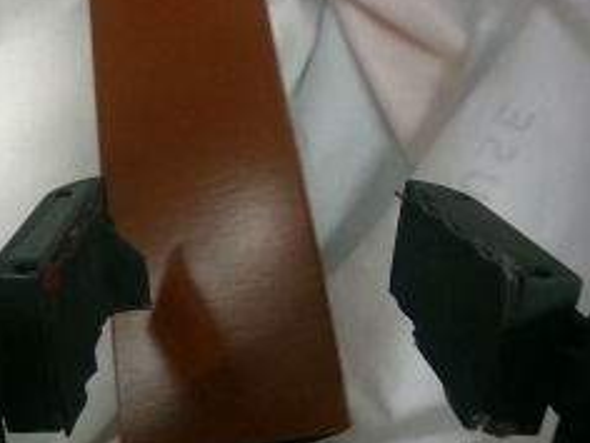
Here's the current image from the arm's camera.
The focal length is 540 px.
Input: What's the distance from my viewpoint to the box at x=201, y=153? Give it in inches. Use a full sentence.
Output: The distance between the lens and the box at x=201, y=153 is 5.2 inches.
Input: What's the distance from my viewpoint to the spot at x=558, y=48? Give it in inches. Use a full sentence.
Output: The distance between the lens and the spot at x=558, y=48 is 6.4 inches.
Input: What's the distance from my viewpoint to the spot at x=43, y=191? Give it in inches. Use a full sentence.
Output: The distance between the lens and the spot at x=43, y=191 is 7.4 inches.
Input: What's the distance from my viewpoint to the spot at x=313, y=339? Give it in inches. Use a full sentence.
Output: The distance between the lens and the spot at x=313, y=339 is 4.7 inches.
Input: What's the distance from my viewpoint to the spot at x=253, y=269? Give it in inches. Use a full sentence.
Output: The distance between the lens and the spot at x=253, y=269 is 4.9 inches.
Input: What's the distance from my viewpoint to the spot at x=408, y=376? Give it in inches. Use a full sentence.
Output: The distance between the lens and the spot at x=408, y=376 is 6.2 inches.
